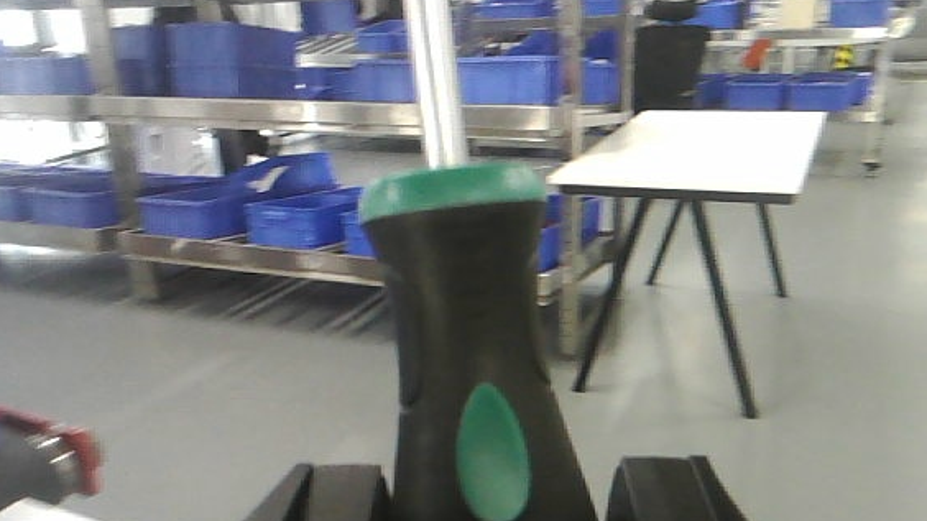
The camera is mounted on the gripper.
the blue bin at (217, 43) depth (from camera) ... 310.6cm
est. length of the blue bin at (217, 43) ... 47.6cm
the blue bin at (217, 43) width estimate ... 16.3cm
